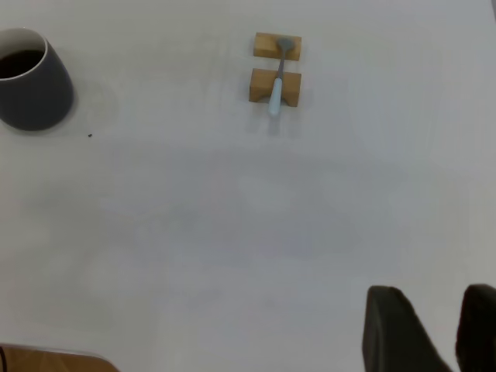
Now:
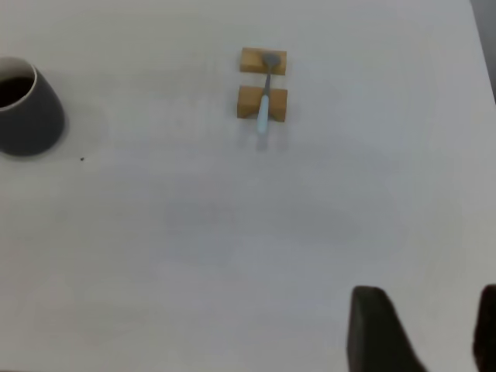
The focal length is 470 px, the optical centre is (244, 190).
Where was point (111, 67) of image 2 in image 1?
[123, 47]
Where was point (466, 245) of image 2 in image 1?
[480, 237]
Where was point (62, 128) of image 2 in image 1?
[71, 104]
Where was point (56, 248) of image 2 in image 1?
[59, 223]
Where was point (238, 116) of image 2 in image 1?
[250, 100]
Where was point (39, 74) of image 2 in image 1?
[50, 48]
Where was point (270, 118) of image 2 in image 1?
[282, 103]
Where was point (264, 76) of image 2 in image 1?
[278, 60]
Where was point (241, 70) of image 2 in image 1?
[254, 54]
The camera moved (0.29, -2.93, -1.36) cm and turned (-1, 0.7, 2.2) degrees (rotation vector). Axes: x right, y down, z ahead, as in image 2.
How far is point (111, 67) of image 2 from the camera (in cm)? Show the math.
Same point in image 1: (123, 47)
Lens distortion: small
With the camera's turn undone = (123, 47) rotated by (1, -0.7, -2.2) degrees = (111, 42)
Shift in y = 42 - 67 = -25 px
Pixels from centre = 42 - 190 = -148 px
Depth = (focal length × move down - pixels from centre × move ahead) / shift = (470 × (-2.93) - (-148) × (-1.36)) / (-25) = (-1377.1 - 201.28) / (-25) = -1578.38 / (-25) = 63.1 cm
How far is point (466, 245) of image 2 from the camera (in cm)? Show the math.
Same point in image 1: (480, 237)
Lens distortion: small
With the camera's turn undone = (480, 237) rotated by (1, -0.7, -2.2) degrees = (474, 220)
Shift in y = 220 - 245 = -25 px
Pixels from centre = 220 - 190 = 30 px
Depth = (focal length × move down - pixels from centre × move ahead) / shift = (470 × (-2.93) - 30 × (-1.36)) / (-25) = (-1377.1 - (-40.8)) / (-25) = -1336.3 / (-25) = 53.5 cm
